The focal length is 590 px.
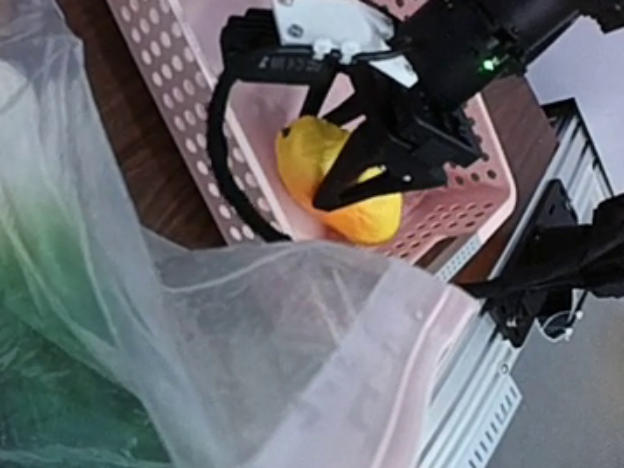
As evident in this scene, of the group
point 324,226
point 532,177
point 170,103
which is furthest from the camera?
point 532,177

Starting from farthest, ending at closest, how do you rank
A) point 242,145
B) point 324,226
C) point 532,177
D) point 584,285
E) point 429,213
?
point 532,177 > point 584,285 > point 429,213 > point 324,226 > point 242,145

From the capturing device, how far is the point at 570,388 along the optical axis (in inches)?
24.95

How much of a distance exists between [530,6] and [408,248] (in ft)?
0.673

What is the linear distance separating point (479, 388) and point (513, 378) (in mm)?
57

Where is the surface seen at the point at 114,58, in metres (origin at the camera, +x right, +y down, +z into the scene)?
(-0.121, -0.107, 0.335)

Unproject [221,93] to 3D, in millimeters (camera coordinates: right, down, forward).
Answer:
(-44, -68, 275)

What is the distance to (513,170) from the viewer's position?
0.587 metres

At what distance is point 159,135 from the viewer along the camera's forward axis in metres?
0.351

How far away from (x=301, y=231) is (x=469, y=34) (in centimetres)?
18.5

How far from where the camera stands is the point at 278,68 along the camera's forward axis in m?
0.271

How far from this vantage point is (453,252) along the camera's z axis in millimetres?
389

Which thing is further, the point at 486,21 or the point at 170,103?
the point at 170,103

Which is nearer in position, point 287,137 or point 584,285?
point 287,137

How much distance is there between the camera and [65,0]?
31.6 centimetres

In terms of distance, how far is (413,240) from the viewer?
16.66 inches

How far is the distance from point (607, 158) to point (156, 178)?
612 mm

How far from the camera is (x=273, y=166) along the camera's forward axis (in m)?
0.397

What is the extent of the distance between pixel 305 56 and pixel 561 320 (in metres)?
0.483

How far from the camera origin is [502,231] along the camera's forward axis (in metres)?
0.565

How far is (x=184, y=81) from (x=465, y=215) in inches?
9.07

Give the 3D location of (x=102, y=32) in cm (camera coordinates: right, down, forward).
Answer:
(-12.8, -12.3, 33.0)

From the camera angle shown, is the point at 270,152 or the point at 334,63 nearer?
the point at 334,63
